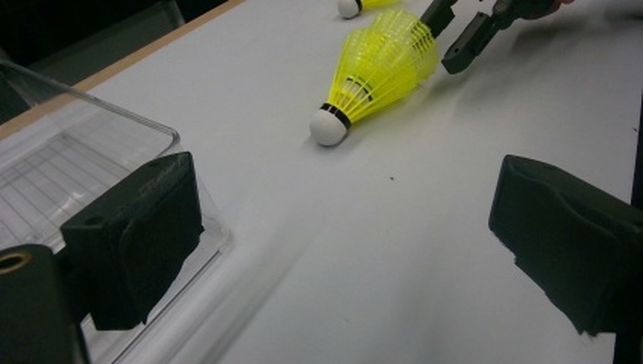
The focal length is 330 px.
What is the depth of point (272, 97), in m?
0.310
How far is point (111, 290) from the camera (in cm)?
6.6
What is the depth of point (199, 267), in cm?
18.8
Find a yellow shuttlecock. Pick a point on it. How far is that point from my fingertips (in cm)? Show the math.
Where the fingertips would meet: at (350, 188), depth ≈ 11.2 cm
Yellow shuttlecock: at (388, 52), depth ≈ 24.1 cm
Forward = object depth - fingertip depth = 24.1 - 11.2 = 12.9 cm
Right of the fingertips ≈ 4.0 cm
Down from the fingertips ≈ -9.7 cm
Straight-line distance = √(forward² + right² + down²) = √(12.9² + 4.0² + (-9.7)²) = 16.6 cm
